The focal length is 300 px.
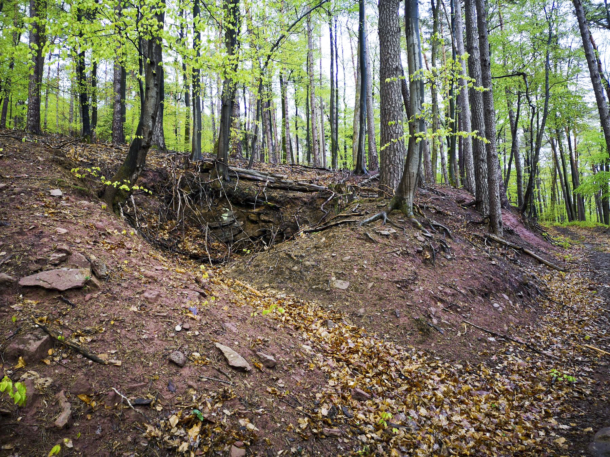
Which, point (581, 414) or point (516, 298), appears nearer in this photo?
point (581, 414)

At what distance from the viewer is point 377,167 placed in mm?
14180

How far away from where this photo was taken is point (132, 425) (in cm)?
240

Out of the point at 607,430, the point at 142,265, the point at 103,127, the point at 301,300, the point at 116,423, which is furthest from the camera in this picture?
the point at 103,127

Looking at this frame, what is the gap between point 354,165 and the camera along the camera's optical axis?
62.4ft

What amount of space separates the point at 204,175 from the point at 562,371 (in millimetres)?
9044

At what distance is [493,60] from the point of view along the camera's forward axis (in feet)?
51.4

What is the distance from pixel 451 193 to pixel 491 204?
3690 mm

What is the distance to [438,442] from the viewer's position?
122 inches

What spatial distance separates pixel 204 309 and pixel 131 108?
17.1 metres

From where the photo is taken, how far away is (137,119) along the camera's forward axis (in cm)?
1652

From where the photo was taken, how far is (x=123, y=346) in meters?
2.99

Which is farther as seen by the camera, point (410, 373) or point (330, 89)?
point (330, 89)

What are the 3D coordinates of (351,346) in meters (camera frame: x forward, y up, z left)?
(4.45, -1.77, -0.69)

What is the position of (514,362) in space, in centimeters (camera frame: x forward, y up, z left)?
(452, -204, -319)

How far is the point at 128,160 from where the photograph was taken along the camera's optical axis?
21.2 feet

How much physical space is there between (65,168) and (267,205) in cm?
481

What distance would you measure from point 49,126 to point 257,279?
24779mm

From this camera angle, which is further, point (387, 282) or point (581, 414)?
point (387, 282)

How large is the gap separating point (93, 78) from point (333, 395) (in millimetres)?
14624

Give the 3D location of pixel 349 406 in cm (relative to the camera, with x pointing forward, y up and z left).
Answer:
(338, -202, -50)

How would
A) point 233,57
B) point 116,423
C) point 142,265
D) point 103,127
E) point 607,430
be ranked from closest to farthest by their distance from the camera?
1. point 116,423
2. point 607,430
3. point 142,265
4. point 233,57
5. point 103,127

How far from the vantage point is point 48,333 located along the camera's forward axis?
9.01ft
